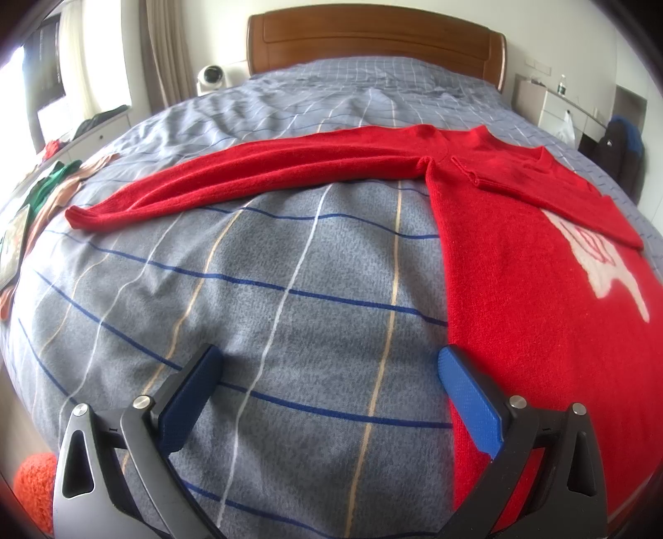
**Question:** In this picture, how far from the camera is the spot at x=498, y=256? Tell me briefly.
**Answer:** The spot at x=498, y=256 has a depth from the camera of 4.6 inches.

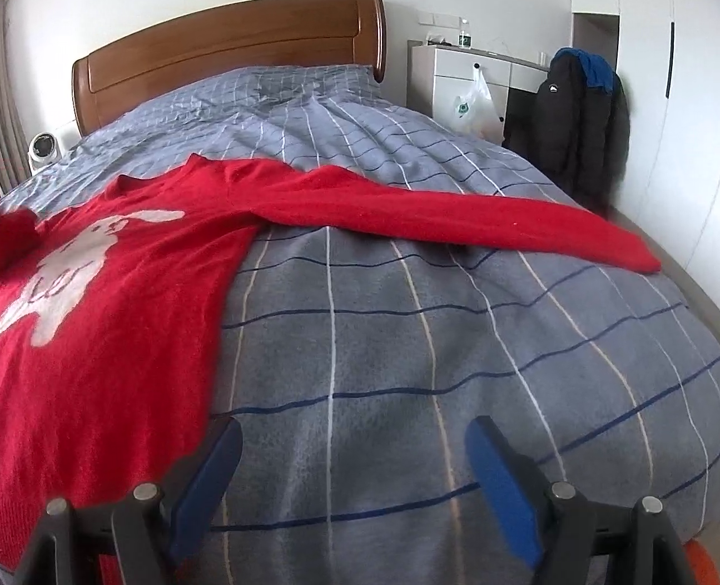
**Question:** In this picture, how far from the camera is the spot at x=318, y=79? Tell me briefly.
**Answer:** The spot at x=318, y=79 has a depth from the camera of 51.3 inches.

